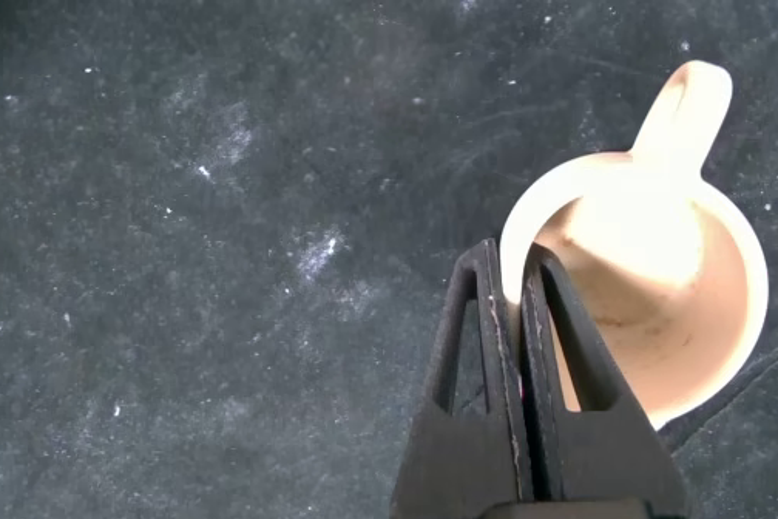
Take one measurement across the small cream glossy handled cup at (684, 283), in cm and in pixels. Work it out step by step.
Real size ≈ 5.5 cm
Edges: (585, 156), (744, 359)
Size in pixels = √((744 − 585)² + (359 − 156)²) = 258 px
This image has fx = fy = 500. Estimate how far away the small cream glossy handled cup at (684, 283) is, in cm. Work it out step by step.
Depth = focal length × real size ÷ size in pixels = 500 × 5.5 ÷ 258 = 10.7 cm
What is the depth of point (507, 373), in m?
0.08
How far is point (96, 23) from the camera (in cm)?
11.5
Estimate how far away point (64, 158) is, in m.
0.12
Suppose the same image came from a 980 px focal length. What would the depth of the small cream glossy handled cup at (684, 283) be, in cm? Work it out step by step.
Depth = focal length × real size ÷ size in pixels = 980 × 5.5 ÷ 258 = 20.9 cm
